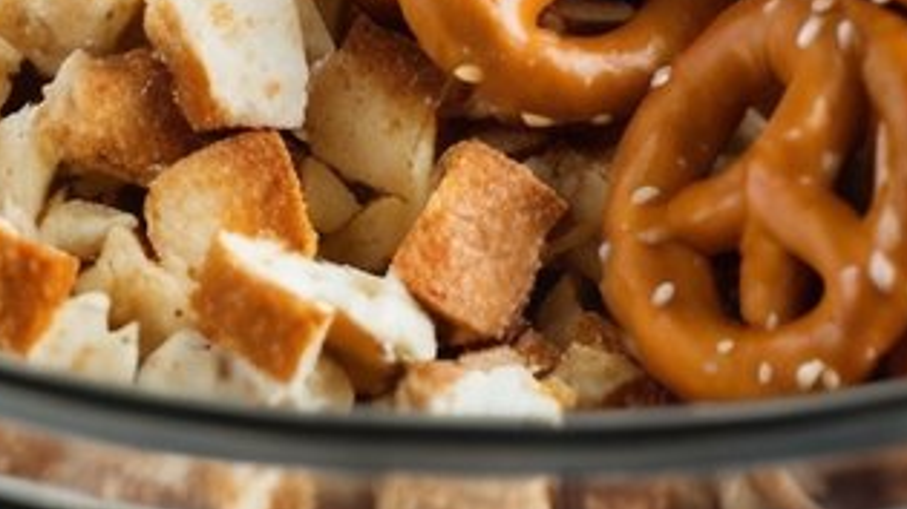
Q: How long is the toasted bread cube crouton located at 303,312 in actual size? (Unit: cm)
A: 2.2
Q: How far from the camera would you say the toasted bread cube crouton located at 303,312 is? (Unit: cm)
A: 56.6
